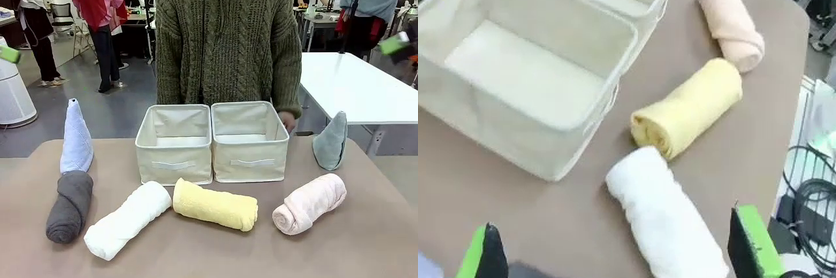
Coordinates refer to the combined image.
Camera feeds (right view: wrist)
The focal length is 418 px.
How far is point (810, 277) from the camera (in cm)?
8.5
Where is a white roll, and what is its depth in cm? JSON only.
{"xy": [666, 223], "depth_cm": 50.0}
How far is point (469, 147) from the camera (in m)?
0.591
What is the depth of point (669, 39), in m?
0.783
